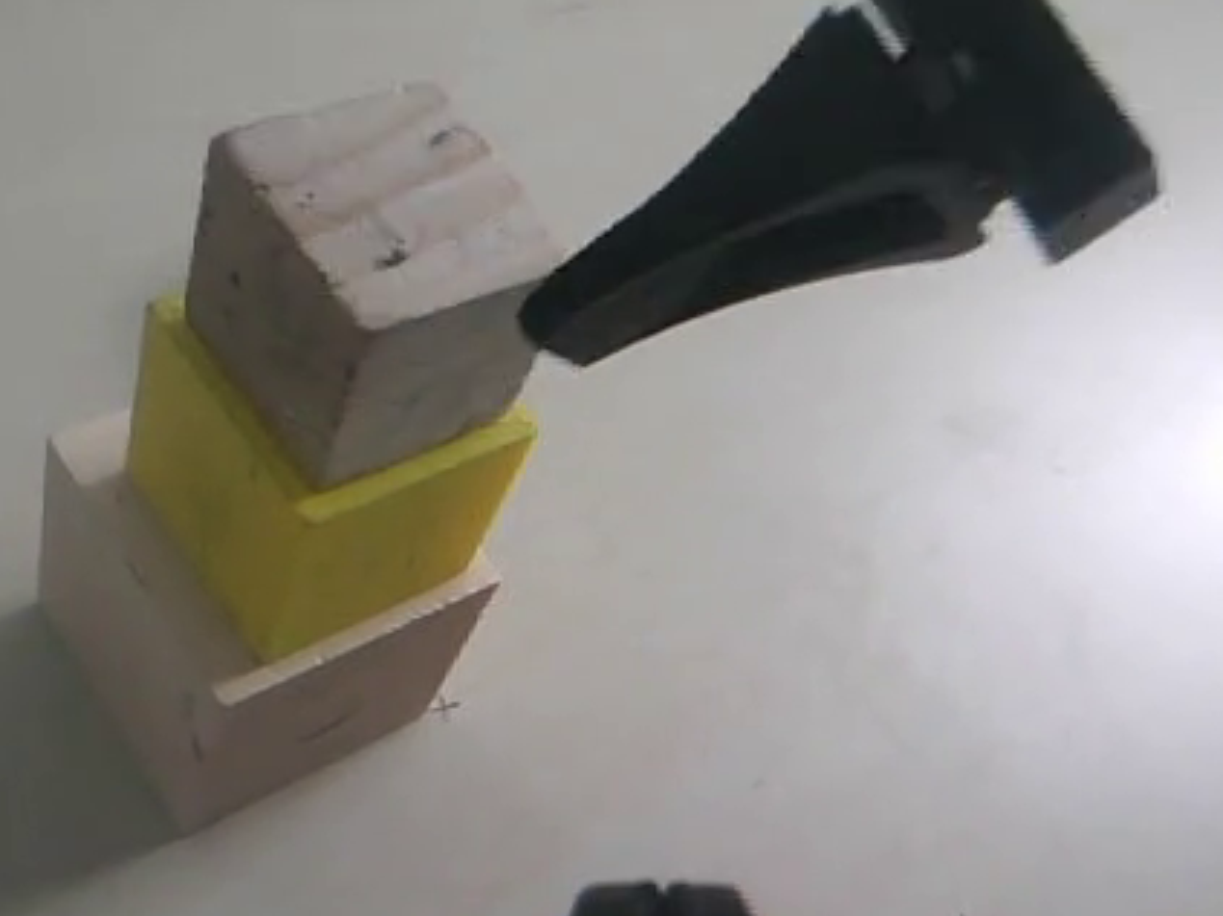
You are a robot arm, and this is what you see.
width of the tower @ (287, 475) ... 0.086 metres
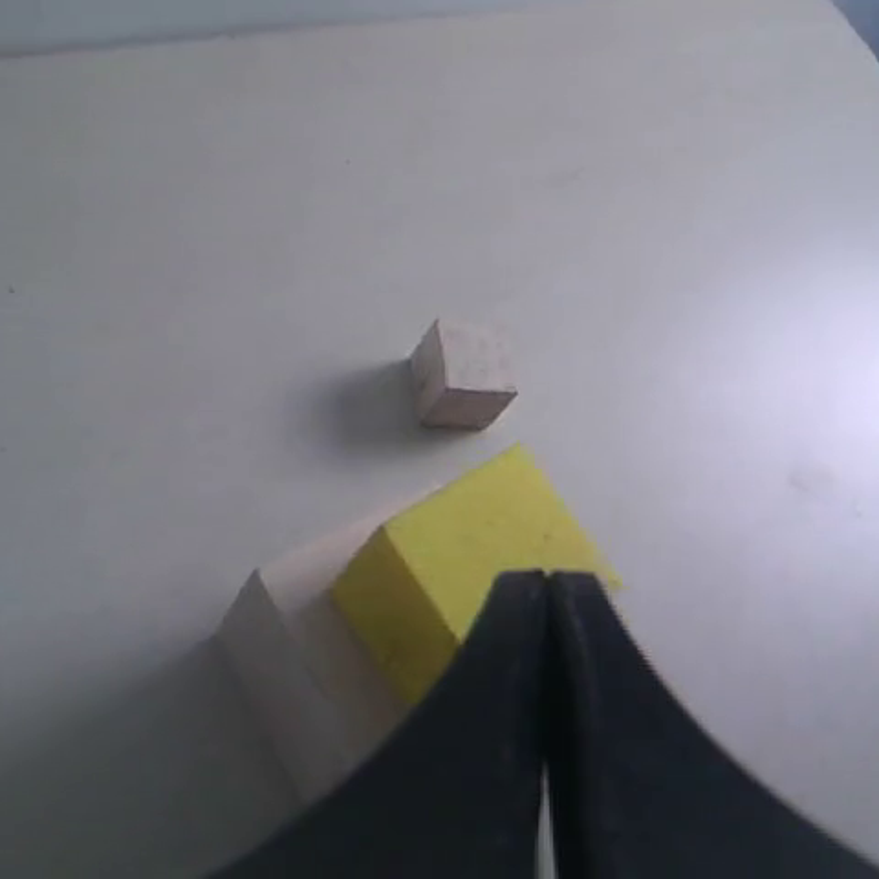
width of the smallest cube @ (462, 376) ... 0.051 metres
